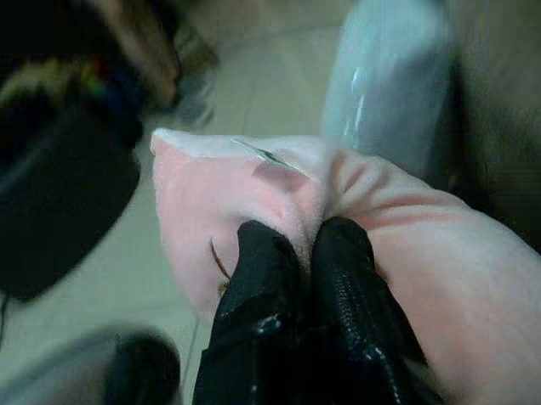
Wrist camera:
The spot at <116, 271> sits 89.1 cm from the camera.
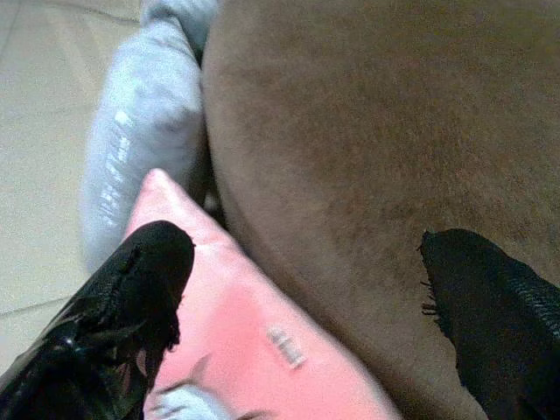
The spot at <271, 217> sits 24.4 cm from the camera.
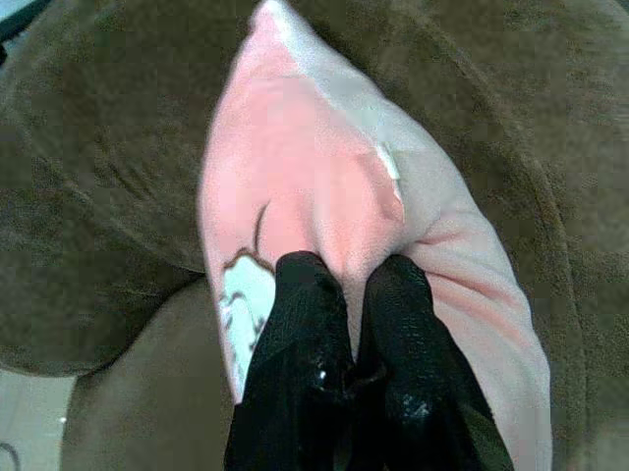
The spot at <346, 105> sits 13.7 cm from the camera.
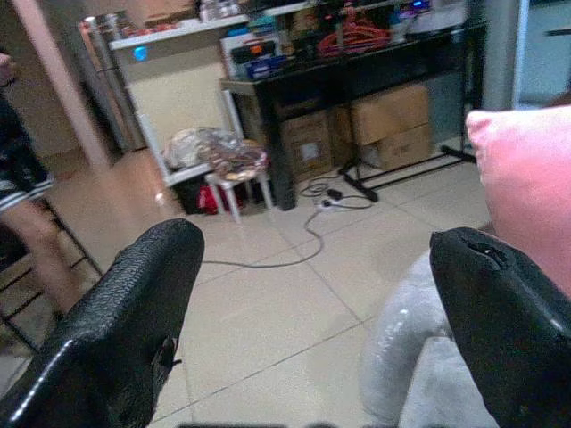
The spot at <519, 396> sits 6.7 cm from the camera.
